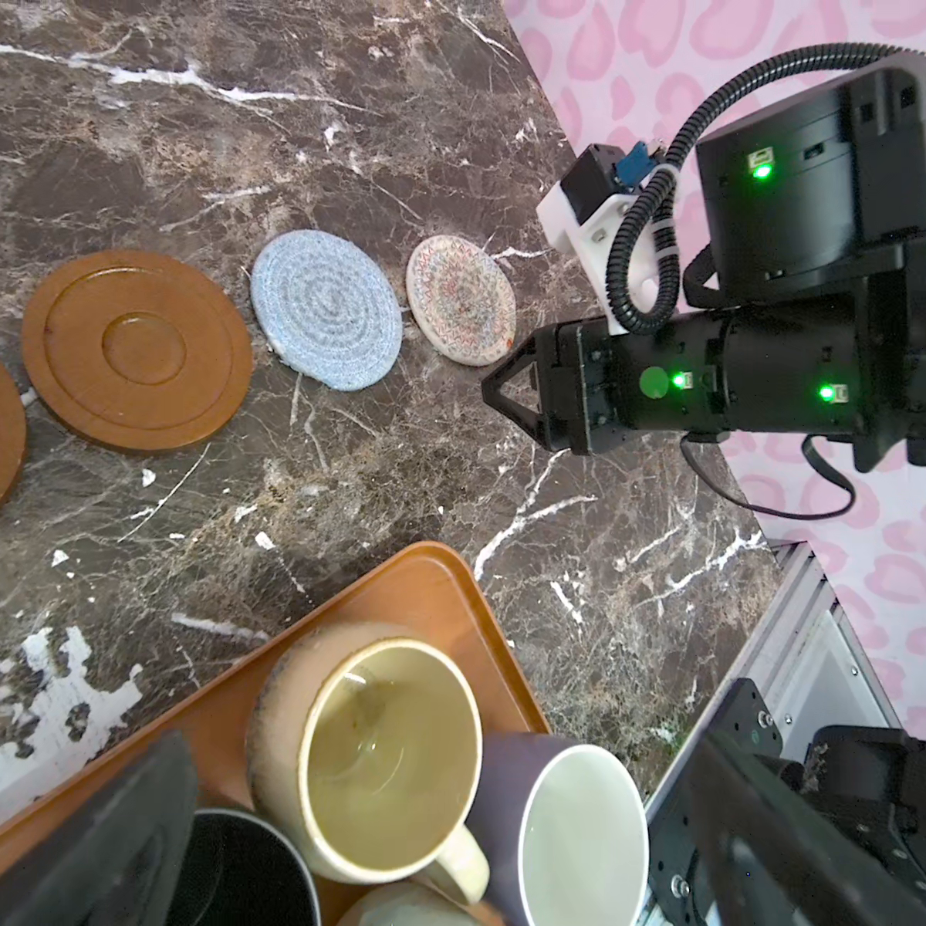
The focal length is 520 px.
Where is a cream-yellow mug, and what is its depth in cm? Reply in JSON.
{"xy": [366, 724], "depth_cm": 28.8}
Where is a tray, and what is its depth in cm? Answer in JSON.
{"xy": [418, 593], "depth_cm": 33.5}
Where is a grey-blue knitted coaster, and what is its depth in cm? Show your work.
Pixel: (326, 303)
Opposite edges: (288, 233), (367, 386)
Size in pixels = sqrt((367 - 288)**2 + (386 - 233)**2) = 172 px
Physical size ~ 10.9 cm
Depth = focal length * physical size / size in pixels = 520 * 10.9 / 172 = 33.0 cm
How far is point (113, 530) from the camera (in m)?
0.26
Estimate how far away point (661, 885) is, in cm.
37.2
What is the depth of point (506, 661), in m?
0.35
